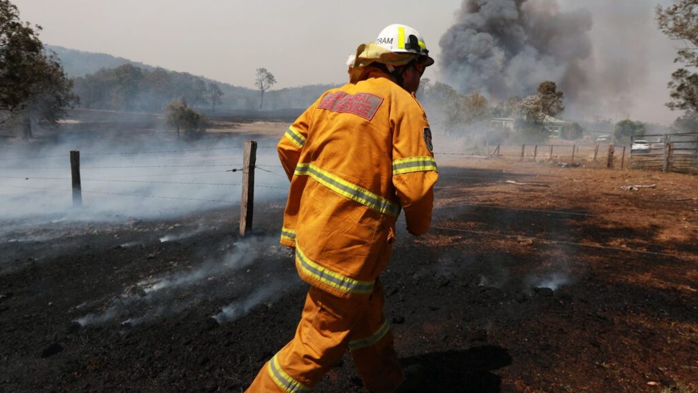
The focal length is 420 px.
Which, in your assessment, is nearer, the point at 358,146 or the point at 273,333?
the point at 358,146

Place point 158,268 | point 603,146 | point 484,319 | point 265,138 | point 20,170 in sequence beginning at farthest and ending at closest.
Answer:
point 603,146, point 265,138, point 20,170, point 158,268, point 484,319

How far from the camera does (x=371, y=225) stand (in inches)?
81.9

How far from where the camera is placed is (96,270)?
18.0 feet

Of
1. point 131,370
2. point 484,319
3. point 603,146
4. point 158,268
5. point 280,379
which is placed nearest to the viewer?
point 280,379

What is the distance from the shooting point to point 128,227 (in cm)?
797

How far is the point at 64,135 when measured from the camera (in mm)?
47406

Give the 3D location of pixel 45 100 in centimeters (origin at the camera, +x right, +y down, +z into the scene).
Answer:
(-3152, -996, 4397)

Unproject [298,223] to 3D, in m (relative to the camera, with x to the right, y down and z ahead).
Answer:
(-0.27, 0.15, 2.26)

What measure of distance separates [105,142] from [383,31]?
46.3 m

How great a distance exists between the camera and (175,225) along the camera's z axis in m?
8.15

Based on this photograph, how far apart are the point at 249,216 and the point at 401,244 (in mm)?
2636

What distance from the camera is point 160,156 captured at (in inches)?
1090

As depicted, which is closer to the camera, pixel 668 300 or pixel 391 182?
pixel 391 182

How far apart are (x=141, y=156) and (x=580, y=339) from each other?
28.8m

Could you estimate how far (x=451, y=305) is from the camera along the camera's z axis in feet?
13.7

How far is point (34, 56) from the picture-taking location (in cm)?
2003

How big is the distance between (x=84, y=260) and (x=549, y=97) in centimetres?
5572

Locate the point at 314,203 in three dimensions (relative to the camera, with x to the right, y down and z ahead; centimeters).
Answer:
(-18, 4, 215)

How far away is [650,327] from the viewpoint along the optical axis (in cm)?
369

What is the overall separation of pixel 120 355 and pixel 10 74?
21459 mm

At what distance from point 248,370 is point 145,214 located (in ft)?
23.9

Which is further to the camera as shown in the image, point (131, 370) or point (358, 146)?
point (131, 370)
